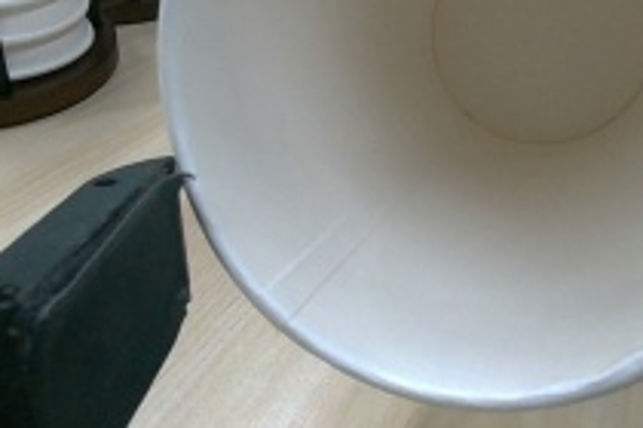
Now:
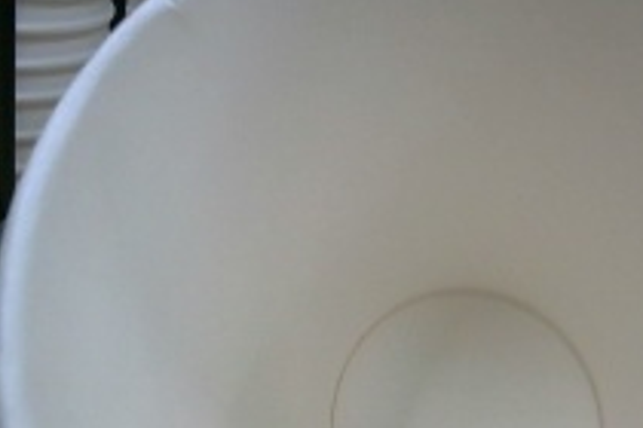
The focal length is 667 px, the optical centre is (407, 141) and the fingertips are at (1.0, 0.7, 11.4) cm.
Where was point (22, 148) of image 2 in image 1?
[6, 17]
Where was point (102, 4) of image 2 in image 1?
out of view
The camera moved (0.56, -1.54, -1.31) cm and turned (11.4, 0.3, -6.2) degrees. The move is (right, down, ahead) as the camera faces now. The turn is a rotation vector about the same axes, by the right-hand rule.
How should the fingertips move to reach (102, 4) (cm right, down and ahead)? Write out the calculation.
Match in image 1: out of view, so can't triangulate
Depth ≈ 26.9 cm
Right of the camera = (x − centre x) × depth / focal length = (102 − 407) × 26.9 / 667 = -12.3 cm
Down from the camera = (y − centre y) × depth / focal length = (4 − 141) × 26.9 / 667 = -5.5 cm
From the fingertips = (right, down, depth) − fingertips = (-12.3, -5.5, 26.9) − (1.0, 0.7, 11.4) = (-13.3, -6.2, 15.5) cm
Is that point where the fingertips would close? no
